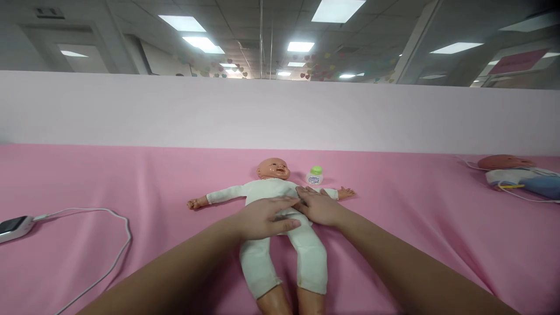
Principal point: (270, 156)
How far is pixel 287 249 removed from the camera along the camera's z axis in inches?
11.79

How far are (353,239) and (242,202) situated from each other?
0.945 ft

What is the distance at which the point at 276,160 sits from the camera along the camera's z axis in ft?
1.665

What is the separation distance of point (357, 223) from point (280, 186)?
0.212m

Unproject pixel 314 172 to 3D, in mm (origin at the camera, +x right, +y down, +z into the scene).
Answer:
(153, 73, 489)

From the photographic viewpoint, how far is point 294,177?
1.868ft

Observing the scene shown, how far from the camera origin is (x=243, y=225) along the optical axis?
25.3cm

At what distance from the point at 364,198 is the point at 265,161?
1.203 ft

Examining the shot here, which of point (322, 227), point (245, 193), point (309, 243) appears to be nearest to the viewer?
point (309, 243)

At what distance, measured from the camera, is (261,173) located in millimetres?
476

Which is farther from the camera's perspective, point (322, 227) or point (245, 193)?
point (245, 193)

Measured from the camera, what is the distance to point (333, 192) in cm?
44.3

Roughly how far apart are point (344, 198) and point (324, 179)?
128 millimetres

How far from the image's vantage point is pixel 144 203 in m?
0.428

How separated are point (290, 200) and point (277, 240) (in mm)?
129

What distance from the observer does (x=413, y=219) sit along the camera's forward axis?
387mm

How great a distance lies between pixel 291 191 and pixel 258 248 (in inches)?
7.78

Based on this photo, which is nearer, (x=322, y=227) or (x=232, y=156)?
(x=322, y=227)

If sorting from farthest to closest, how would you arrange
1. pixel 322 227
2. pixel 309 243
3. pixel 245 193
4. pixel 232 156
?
pixel 232 156
pixel 245 193
pixel 322 227
pixel 309 243

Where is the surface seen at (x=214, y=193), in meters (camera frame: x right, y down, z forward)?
(-0.169, 0.145, 0.421)

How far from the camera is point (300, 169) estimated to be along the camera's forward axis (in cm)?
63.4

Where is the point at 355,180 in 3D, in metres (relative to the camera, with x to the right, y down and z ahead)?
(0.336, 0.121, 0.553)
